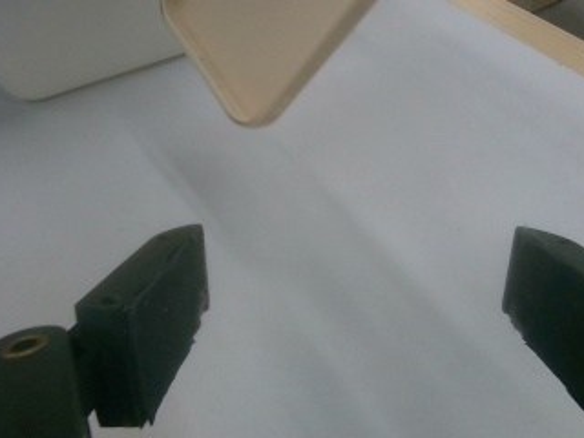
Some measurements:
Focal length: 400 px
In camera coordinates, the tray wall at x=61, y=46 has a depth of 26.8 cm.
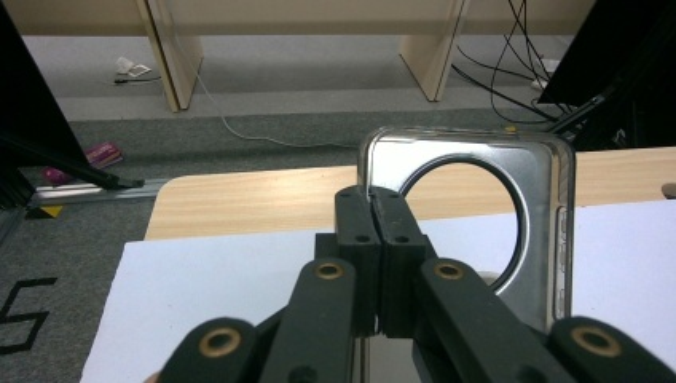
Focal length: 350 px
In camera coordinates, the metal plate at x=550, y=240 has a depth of 12.4 cm.
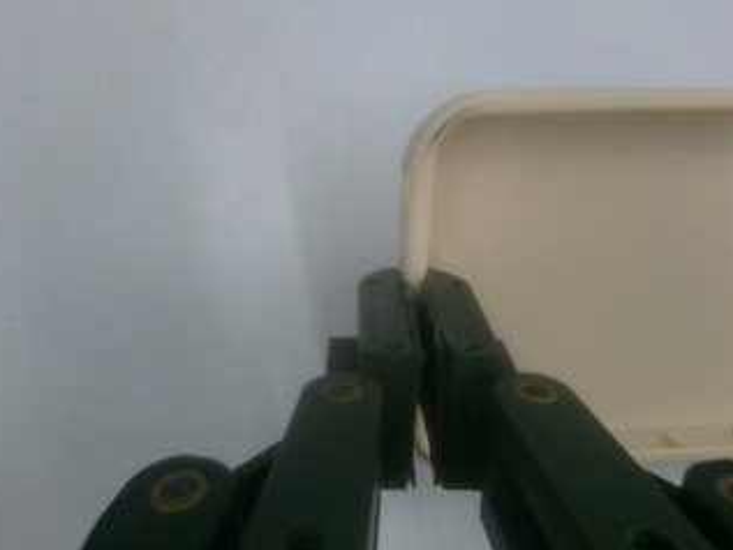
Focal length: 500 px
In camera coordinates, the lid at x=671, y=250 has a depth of 9.3 cm.
